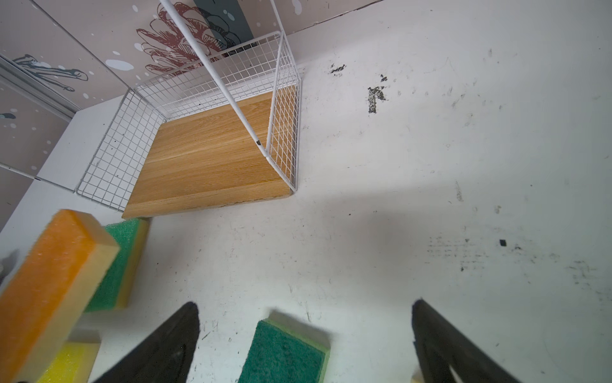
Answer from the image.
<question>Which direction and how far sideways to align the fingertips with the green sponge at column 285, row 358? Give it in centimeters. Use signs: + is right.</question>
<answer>-1.6</answer>
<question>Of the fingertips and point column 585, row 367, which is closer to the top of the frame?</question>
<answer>the fingertips</answer>
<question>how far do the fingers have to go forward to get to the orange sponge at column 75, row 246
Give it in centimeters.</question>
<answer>5.3</answer>
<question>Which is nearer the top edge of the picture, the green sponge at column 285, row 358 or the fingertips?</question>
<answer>the fingertips</answer>
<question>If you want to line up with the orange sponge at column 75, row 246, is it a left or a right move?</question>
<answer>left</answer>
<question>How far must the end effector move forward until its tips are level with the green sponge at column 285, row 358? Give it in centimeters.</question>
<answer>4.5</answer>
